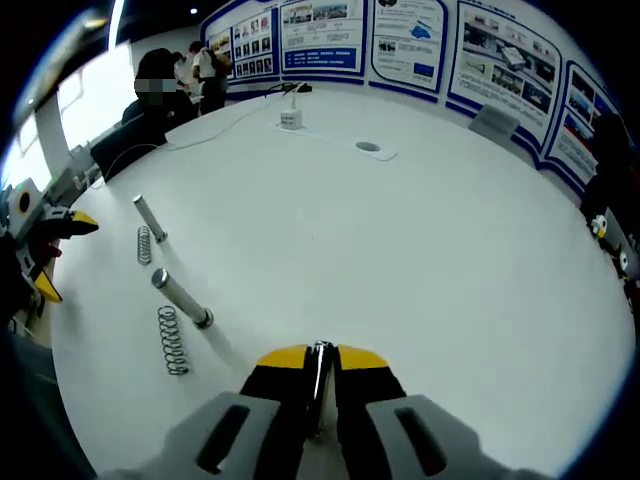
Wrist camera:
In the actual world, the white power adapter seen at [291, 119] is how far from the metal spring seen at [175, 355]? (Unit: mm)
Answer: 403 mm.
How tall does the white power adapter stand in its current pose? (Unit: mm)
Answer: 40 mm.
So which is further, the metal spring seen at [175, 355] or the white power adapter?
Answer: The white power adapter.
